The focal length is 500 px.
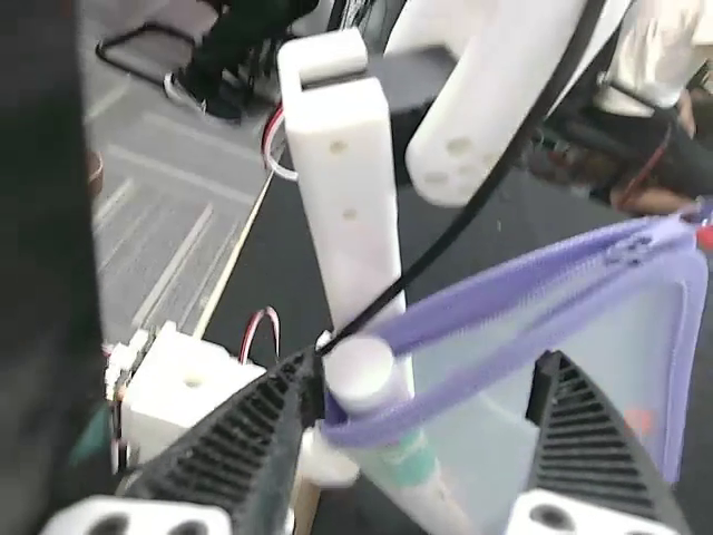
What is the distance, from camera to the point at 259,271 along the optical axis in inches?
14.52

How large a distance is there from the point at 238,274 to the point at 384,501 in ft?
0.577

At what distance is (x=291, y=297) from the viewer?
366 millimetres

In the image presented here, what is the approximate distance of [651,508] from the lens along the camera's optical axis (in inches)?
3.01

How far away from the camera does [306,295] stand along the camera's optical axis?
370mm

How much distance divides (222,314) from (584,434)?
0.906ft

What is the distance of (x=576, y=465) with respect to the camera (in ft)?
0.280

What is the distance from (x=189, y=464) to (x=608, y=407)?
79mm

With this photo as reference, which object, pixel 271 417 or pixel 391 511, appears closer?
pixel 271 417

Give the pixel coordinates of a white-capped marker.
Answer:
(359,369)

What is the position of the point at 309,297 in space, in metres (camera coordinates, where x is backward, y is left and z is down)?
(-0.370, 0.030, 0.026)

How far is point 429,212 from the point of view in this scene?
0.490 metres

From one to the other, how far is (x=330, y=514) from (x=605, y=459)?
0.228 meters

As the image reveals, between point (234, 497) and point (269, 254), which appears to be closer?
point (234, 497)

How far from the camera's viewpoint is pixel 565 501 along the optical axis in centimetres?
7.5

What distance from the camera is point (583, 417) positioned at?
9.7 cm

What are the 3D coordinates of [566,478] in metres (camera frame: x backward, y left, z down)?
(-0.082, -0.035, 0.035)
